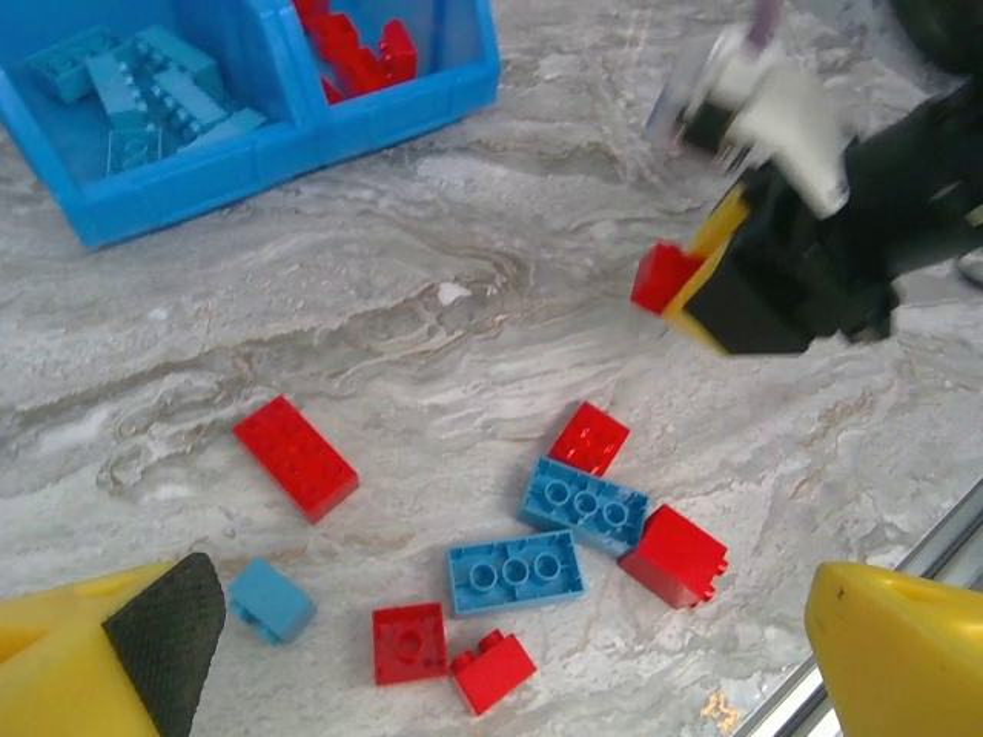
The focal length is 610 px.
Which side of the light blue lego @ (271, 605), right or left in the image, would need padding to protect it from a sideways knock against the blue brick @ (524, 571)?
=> Right
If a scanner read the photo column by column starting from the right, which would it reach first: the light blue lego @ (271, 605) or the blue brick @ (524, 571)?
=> The blue brick
